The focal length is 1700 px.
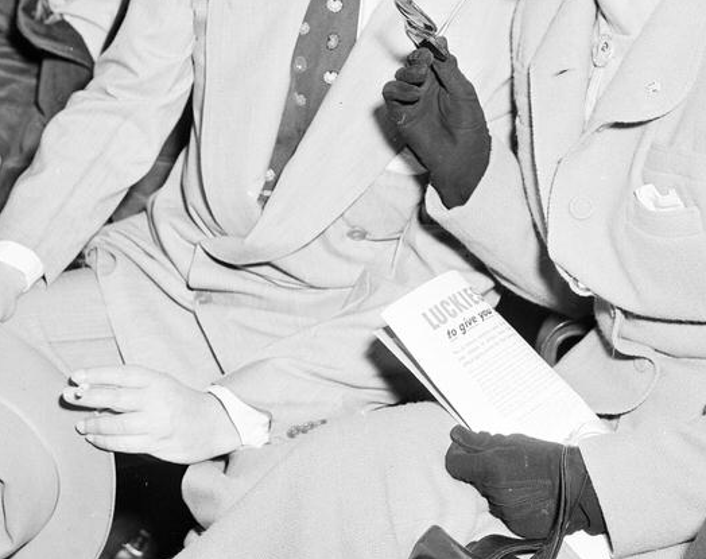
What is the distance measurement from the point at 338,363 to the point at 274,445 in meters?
0.18

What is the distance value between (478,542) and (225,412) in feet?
1.76

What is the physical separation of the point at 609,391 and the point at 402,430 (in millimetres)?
344

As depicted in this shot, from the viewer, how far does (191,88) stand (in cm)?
310

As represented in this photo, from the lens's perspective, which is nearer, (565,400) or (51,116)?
(565,400)

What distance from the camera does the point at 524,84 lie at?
2724mm

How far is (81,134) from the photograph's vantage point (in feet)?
9.87

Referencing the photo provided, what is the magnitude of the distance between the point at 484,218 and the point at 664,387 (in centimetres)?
41

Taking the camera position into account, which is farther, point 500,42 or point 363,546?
point 500,42

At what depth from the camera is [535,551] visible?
235cm

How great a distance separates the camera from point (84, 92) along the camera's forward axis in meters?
3.08

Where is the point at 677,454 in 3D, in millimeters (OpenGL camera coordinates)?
(447, -240, -2425)

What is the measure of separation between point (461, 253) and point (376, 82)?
0.33 metres

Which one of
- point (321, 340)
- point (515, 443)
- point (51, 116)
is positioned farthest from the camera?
point (51, 116)

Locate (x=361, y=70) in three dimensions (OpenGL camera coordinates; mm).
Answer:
(15, 351, -2843)

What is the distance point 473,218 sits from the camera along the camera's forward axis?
2.78 meters

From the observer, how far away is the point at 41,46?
377cm

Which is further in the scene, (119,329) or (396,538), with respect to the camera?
(119,329)

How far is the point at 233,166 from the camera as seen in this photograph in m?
2.91

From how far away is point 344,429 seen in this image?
8.22ft

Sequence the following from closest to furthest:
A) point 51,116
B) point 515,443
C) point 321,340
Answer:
point 515,443, point 321,340, point 51,116

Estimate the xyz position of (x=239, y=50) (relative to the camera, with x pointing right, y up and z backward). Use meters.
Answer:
(-0.20, 0.40, -2.94)

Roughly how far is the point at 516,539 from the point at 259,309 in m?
0.75
